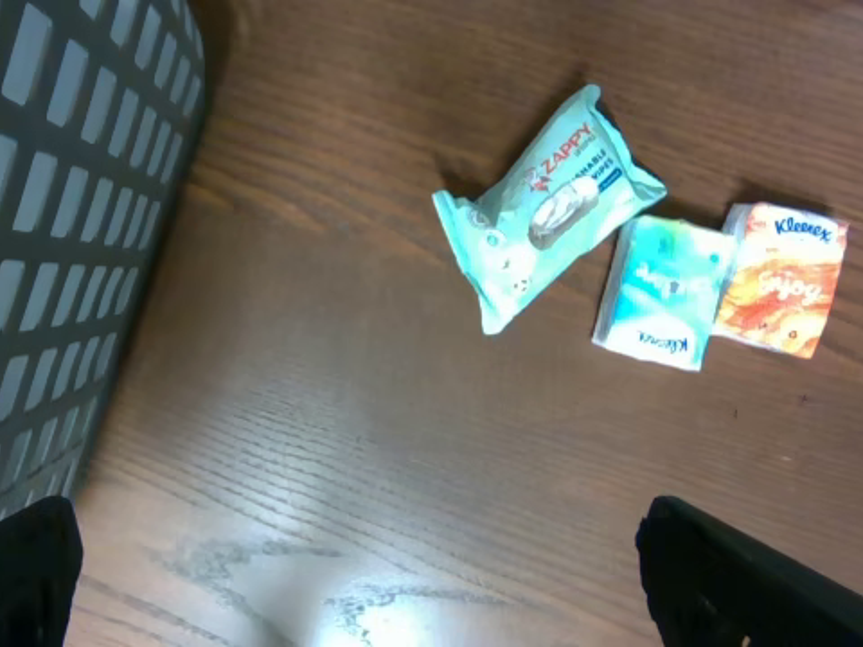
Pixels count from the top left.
Q1. State the distance between the gripper fingertips and the orange tissue pack near (790,257). No need to be exact.
A1. Distance is 309 mm.

Q2. What is the current distance between the fingertips and the teal wipes pack near (574,189)? No need to be exact.
A2. I'd put it at 252 mm.

